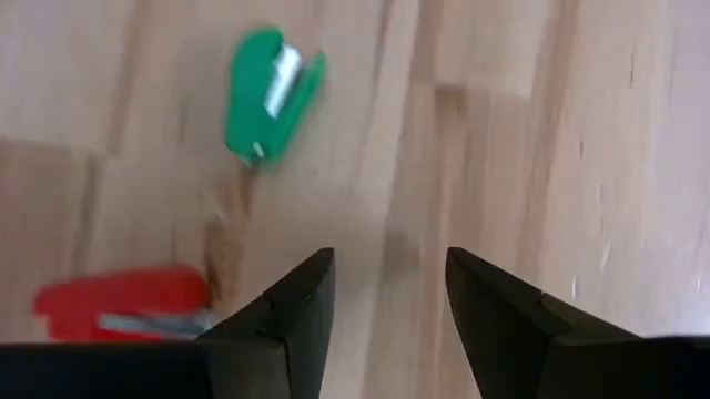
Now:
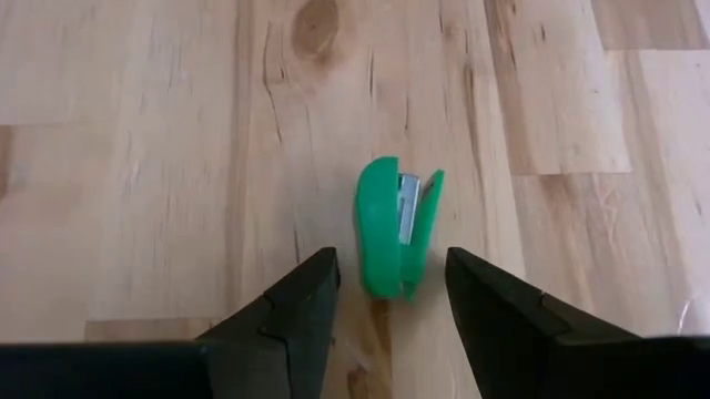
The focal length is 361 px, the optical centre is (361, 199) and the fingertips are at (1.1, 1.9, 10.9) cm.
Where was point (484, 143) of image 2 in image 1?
[391, 38]
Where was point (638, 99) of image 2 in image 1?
[564, 27]
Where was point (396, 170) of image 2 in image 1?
[279, 41]
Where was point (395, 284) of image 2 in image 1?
[250, 142]
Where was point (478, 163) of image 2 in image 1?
[379, 59]
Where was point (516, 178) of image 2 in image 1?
[412, 82]
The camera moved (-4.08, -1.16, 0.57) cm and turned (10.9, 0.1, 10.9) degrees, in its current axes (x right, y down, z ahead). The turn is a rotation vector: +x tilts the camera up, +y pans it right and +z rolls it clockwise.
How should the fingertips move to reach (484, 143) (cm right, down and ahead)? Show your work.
Same point in image 1: (391, 38)
Lens distortion: small
With the camera's turn undone = (391, 38) rotated by (-10.9, -0.1, -10.9) degrees = (366, 112)
Shift in x = 366 - 484 = -118 px
Pixels from centre = 366 - 361 = 5 px
Depth = (focal length * move right - pixels from centre * move ahead) / shift = (361 * (-4.08) - 5 * 0.57) / (-118) = (-1472.88 - 2.85) / (-118) = -1475.73 / (-118) = 12.5 cm
Right of the camera = (x - centre x) * depth / focal length = (484 - 361) * 12.5 / 361 = 4.3 cm
Down from the camera = (y - centre y) * depth / focal length = (143 - 199) * 12.5 / 361 = -1.9 cm
From the fingertips = (right, down, depth) - fingertips = (4.3, -1.9, 12.5) - (1.1, 1.9, 10.9) = (3.2, -3.8, 1.6) cm
Between the fingers? no
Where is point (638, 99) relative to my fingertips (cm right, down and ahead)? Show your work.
Same point in image 1: (564, 27)
Lens distortion: small
With the camera's turn undone = (564, 27) rotated by (-10.9, -0.1, -10.9) degrees = (521, 73)
Shift in x = 521 - 638 = -117 px
Pixels from centre = 521 - 361 = 160 px
Depth = (focal length * move right - pixels from centre * move ahead) / shift = (361 * (-4.08) - 160 * 0.57) / (-117) = (-1472.88 - 91.2) / (-117) = -1564.08 / (-117) = 13.4 cm
Right of the camera: about 10.4 cm
Down from the camera: about -3.8 cm
From the fingertips = (right, down, depth) - fingertips = (10.4, -3.8, 13.4) - (1.1, 1.9, 10.9) = (9.3, -5.7, 2.5) cm
Between the fingers? no
